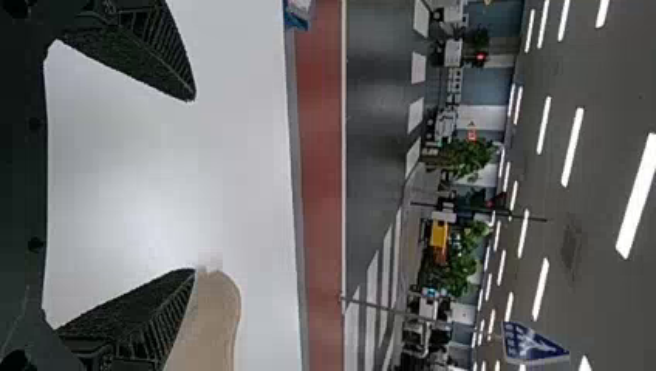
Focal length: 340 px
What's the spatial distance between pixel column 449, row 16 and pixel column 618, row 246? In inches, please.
About 259.3 in.
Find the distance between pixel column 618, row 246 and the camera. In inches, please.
About 137.2 in.
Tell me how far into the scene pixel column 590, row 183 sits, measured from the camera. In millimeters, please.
About 4582 mm.
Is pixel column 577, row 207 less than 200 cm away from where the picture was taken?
No.
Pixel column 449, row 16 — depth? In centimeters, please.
About 806.4 cm.
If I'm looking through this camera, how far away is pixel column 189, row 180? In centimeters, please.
About 30.6 cm.
